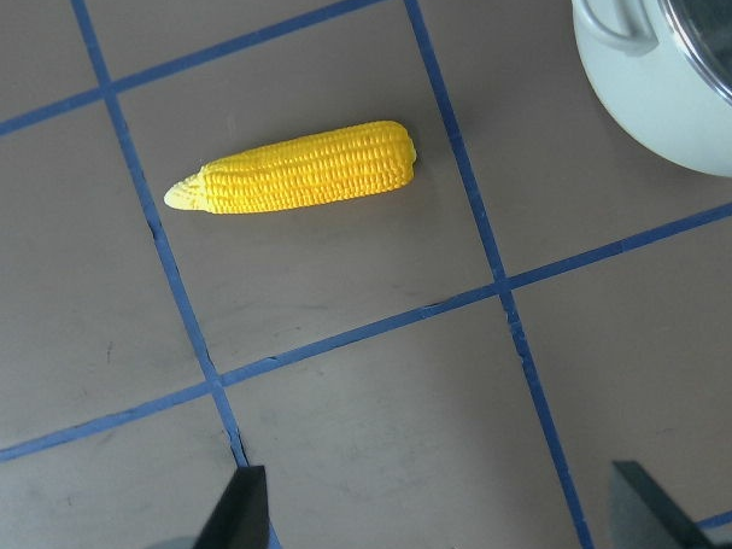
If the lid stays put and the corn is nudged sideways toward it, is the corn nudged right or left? right
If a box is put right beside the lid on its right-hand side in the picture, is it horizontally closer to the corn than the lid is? no
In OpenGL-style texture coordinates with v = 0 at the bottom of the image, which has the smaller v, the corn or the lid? the corn
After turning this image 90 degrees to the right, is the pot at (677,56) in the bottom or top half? bottom
